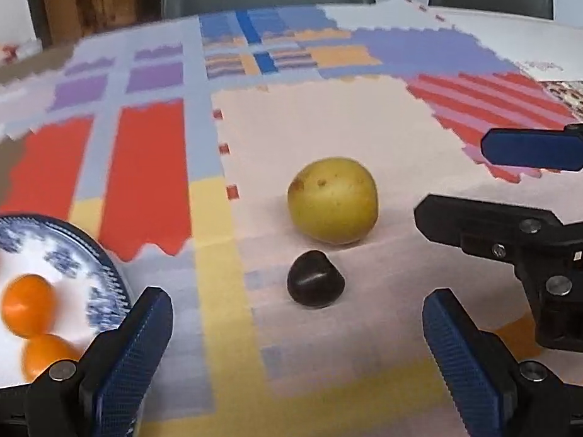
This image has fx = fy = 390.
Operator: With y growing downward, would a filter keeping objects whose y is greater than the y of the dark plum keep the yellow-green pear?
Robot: No
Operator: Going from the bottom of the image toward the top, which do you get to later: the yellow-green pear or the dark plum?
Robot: The yellow-green pear
